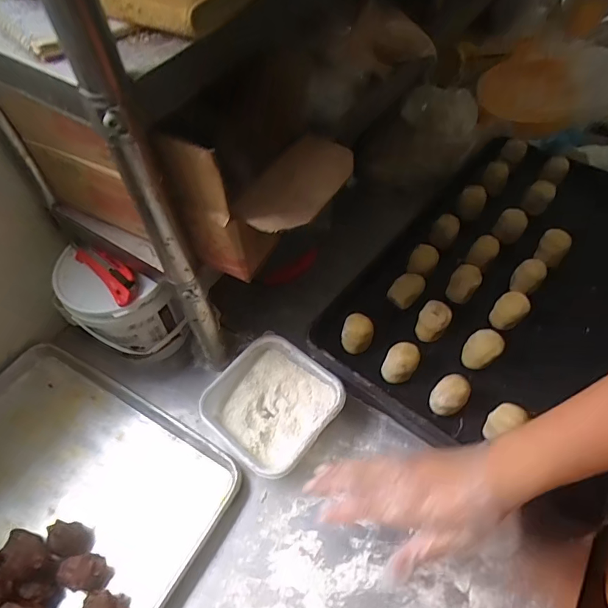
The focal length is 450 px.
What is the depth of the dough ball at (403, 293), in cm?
67.0
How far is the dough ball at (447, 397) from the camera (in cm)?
56.5
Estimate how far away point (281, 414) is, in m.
0.598
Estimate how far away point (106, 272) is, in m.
0.587
